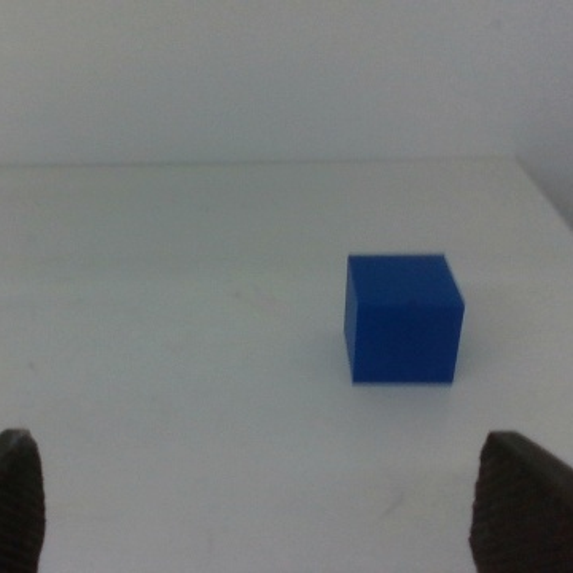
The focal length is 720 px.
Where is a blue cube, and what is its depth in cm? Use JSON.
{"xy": [405, 301], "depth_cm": 35.0}
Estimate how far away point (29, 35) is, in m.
0.59
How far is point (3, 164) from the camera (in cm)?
64.7
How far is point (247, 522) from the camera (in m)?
0.31
